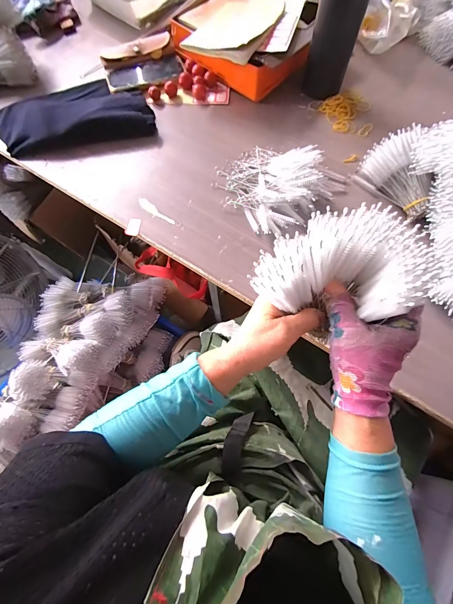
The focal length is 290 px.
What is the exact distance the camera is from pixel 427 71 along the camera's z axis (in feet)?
2.04

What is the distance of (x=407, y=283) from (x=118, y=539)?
26.9 cm

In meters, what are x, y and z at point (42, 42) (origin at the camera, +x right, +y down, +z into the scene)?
(-0.424, -0.597, 0.668)

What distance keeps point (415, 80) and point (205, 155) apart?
47.8cm

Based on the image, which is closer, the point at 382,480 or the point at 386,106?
the point at 382,480

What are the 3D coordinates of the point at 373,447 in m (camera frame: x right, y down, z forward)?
(0.131, 0.129, 0.259)

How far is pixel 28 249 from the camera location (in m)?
0.96

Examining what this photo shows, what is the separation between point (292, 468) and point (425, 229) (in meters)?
0.42

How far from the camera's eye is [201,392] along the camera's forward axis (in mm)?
293

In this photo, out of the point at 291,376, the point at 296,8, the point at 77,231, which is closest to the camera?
the point at 291,376

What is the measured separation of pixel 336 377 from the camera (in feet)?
0.91

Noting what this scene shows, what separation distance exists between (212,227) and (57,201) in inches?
27.68

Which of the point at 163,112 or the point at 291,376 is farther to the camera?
the point at 163,112

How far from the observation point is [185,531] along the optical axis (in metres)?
0.21

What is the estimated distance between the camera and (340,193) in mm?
527

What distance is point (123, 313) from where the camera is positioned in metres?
0.76

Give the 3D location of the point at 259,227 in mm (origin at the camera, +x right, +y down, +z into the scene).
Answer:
(55, -124, 484)

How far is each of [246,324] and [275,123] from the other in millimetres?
484

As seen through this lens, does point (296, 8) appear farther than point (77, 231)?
No

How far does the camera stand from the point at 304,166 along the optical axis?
0.45 meters

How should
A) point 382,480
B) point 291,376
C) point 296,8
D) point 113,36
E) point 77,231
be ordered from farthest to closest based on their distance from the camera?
point 77,231 > point 113,36 > point 296,8 > point 291,376 > point 382,480

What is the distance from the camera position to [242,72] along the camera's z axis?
0.59 metres

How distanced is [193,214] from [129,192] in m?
0.13
